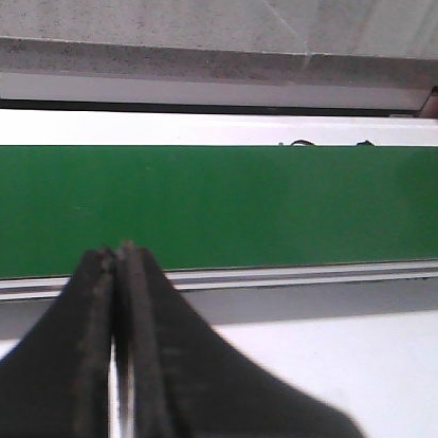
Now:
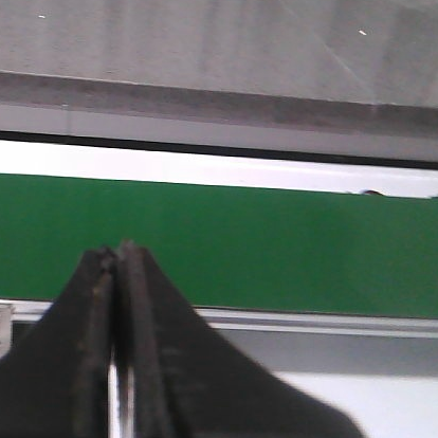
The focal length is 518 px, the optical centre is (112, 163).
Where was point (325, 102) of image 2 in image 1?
[260, 55]
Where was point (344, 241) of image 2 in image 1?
[275, 195]
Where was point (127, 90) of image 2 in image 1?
[59, 48]
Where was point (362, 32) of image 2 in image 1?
out of view
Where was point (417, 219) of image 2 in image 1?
[346, 169]
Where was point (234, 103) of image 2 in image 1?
[170, 59]
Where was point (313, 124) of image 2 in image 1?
[249, 78]
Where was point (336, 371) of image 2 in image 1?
[269, 321]
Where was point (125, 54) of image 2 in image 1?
[57, 10]
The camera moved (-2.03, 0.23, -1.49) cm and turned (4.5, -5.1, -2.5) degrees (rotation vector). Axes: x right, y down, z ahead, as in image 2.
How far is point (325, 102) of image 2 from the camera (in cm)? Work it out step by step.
Same point in image 1: (260, 55)
Lens distortion: small
Corrected for the turn = (260, 55) rotated by (-4.5, 5.1, 2.5) degrees = (313, 102)
Disparity in x = 313 − 325 = -12 px
Pixels from centre = 313 − 112 = 201 px
Depth = (focal length × move right − pixels from centre × move ahead) / disparity = (518 × (-2.03) − 201 × (-1.49)) / (-12) = (-1051.54 − (-299.49)) / (-12) = -752.05 / (-12) = 62.7 cm
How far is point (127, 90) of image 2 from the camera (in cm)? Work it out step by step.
Same point in image 1: (59, 48)
Lens distortion: small
Corrected for the turn = (59, 48) rotated by (-4.5, 5.1, 2.5) degrees = (110, 89)
Disparity in x = 110 − 127 = -17 px
Pixels from centre = 110 − 112 = -2 px
Depth = (focal length × move right − pixels from centre × move ahead) / disparity = (518 × (-2.03) − (-2) × (-1.49)) / (-17) = (-1051.54 − 2.98) / (-17) = -1054.52 / (-17) = 62.0 cm
